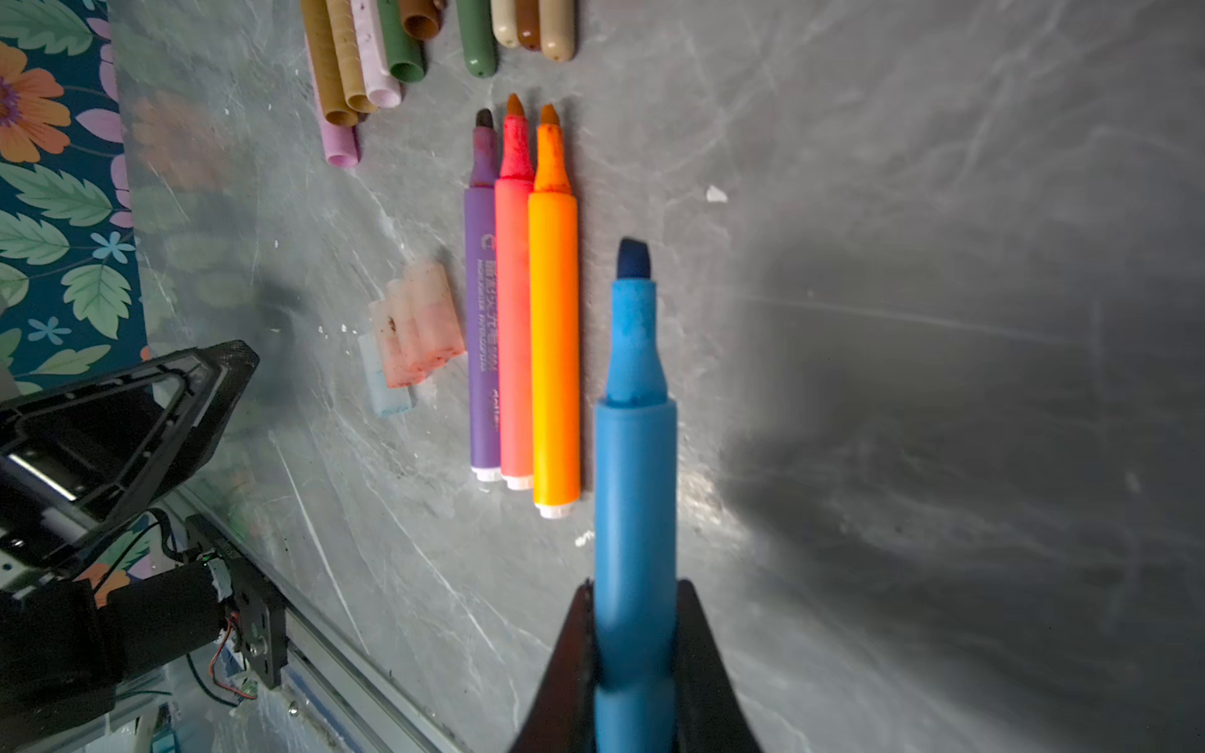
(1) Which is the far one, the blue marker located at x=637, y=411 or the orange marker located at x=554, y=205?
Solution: orange marker
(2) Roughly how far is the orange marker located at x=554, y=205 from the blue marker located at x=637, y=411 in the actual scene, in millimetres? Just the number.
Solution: 85
